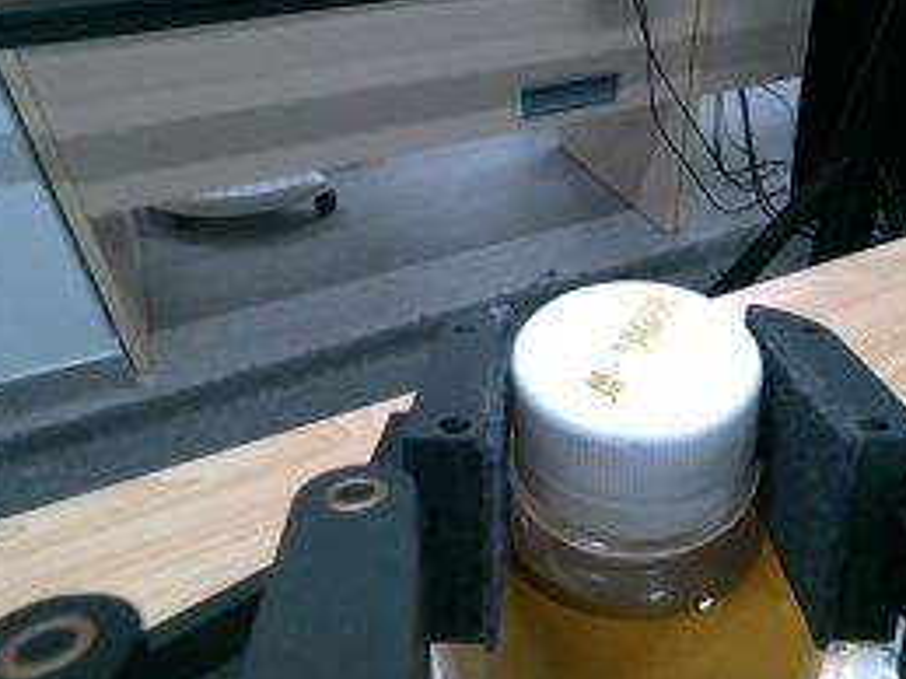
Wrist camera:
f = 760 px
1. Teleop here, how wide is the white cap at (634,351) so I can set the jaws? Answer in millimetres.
around 27 millimetres
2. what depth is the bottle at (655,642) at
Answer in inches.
around 3.3 inches
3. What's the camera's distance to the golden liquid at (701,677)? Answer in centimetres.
around 8.4 centimetres
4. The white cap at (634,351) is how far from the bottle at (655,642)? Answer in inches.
around 1.3 inches
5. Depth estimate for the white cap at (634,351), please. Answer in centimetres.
around 9.0 centimetres
